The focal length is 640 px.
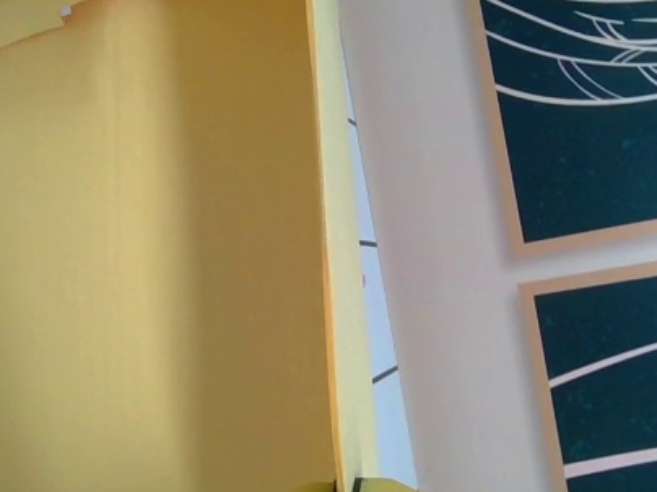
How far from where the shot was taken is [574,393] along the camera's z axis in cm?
50.2

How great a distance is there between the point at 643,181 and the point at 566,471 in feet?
0.777

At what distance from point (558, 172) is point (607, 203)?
4.5 centimetres

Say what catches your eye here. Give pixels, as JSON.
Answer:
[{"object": "yellow box", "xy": [111, 297]}]

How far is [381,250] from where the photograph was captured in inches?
21.88

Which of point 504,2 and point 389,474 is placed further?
point 504,2

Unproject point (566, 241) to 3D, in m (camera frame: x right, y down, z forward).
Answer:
(0.190, -0.004, 0.510)

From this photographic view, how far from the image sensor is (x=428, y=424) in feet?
1.741

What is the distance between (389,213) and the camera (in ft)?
1.823

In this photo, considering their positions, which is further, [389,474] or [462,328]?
[462,328]

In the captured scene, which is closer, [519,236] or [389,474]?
[389,474]

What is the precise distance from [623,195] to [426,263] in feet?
0.534

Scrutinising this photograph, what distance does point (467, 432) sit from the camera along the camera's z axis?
52.8 cm

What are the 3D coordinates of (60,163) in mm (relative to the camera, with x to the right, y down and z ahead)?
(-80, -25, 195)

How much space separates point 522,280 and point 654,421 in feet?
0.483

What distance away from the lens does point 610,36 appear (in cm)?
50.7

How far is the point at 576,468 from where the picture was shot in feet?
1.637

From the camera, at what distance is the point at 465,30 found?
21.44 inches
